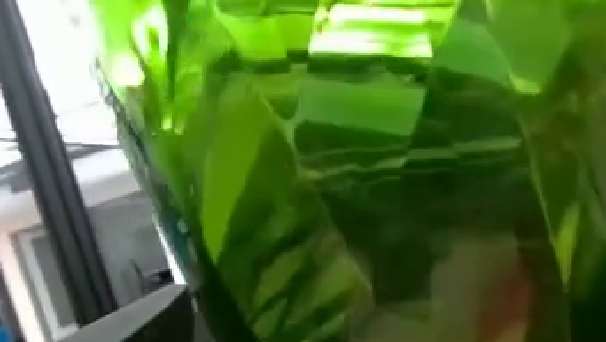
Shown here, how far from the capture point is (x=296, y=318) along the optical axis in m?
0.086

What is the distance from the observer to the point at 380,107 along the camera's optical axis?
0.073 meters

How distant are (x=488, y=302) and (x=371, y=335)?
1.8 cm

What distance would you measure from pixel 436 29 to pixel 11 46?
20.24 inches

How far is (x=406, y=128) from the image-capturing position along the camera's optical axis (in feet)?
0.242

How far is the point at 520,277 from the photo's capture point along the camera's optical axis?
78mm

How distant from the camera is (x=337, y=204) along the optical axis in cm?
7.7

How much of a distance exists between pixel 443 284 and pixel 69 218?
1.594 feet

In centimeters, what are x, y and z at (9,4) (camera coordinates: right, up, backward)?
(-24.8, 14.0, -51.5)

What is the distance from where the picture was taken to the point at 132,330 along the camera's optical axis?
0.085 meters

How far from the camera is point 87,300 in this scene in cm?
51.3

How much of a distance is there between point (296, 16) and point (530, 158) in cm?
3.5

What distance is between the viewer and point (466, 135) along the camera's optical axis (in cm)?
7.3

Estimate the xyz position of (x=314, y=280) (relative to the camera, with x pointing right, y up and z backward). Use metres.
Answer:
(0.002, -0.016, -0.083)

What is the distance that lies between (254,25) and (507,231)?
0.043m

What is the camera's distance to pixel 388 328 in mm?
83

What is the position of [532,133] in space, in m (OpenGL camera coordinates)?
(0.029, 0.005, -0.072)
